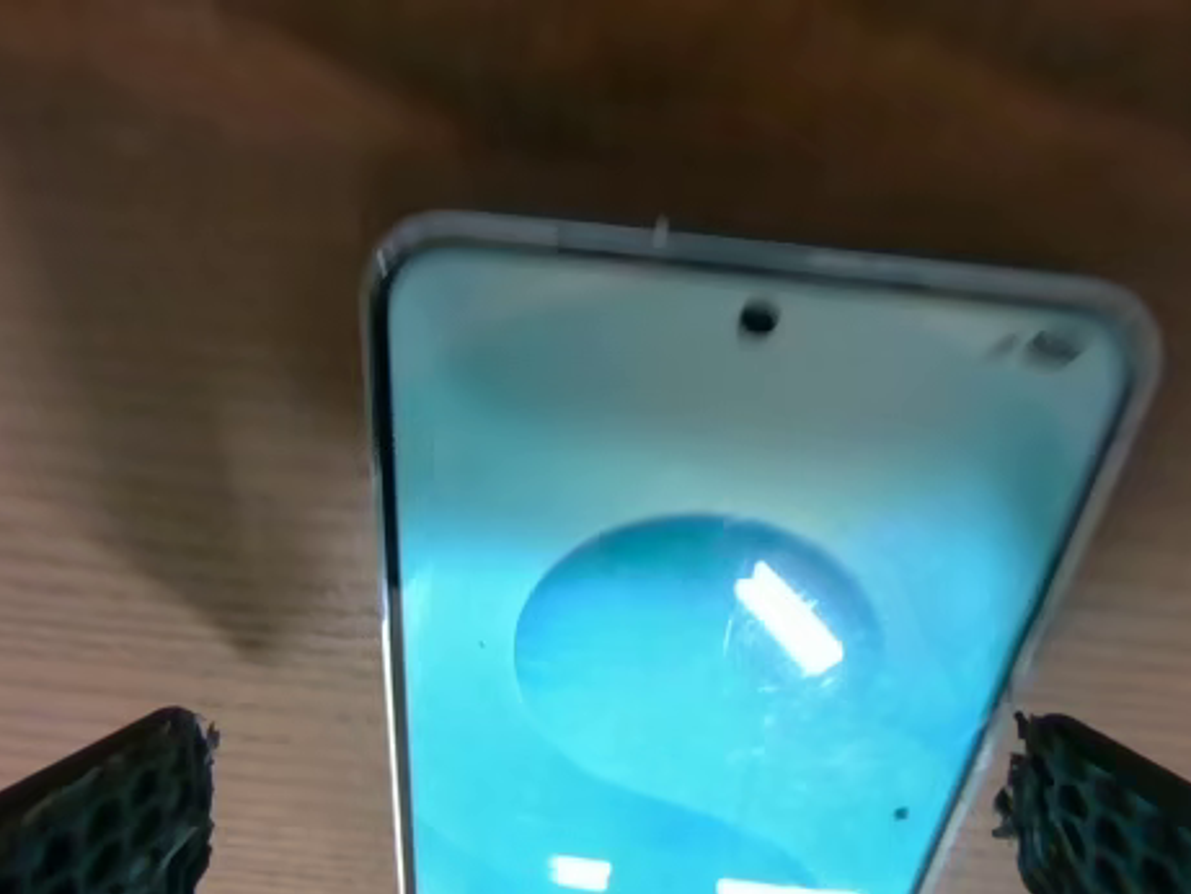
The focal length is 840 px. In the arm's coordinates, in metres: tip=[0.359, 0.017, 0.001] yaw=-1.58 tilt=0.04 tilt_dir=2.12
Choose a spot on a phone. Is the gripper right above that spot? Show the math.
Phone: at (742, 621)
Going straight down, the gripper lands at: (600, 710)
Offset right in the picture ≈ 0.016 m
Offset up in the picture ≈ 0.015 m
Picture right, in the arm's axes = (cos(yaw), sin(yaw)) = (cos(-1.58), sin(-1.58)) = (-0.009, -1.000)
Picture up, in the arm's axes = (-sin(yaw), cos(yaw)) = (1.000, -0.009)
Move = offset right × picture right + offset up × picture up = 0.016 × (-0.009, -1.000) + 0.015 × (1.000, -0.009) = (0.015, -0.016) m
New position = tip + move = (0.359, 0.017) + (0.015, -0.016) = (0.374, 0.001) m
Distance to move = √(0.015² + (-0.016)²) = 0.022 m
Lined up (within 0.02 m)? 0.022 ≥ 0.02, so no
